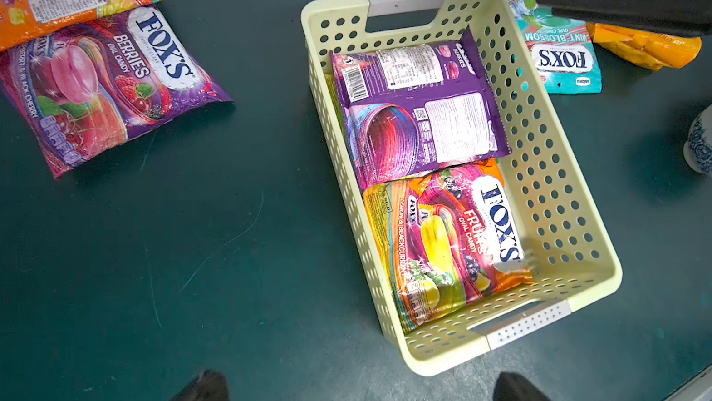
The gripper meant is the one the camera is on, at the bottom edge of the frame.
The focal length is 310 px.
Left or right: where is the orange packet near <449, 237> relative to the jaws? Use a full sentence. The orange packet near <449, 237> is positioned to the gripper's right.
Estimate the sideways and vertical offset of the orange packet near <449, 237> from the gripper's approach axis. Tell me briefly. Shift 8.6 cm right and 6.3 cm down.
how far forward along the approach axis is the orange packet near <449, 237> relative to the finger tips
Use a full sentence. In the gripper's forward direction, the gap from the tips to the orange packet near <449, 237> measures 19.6 cm.
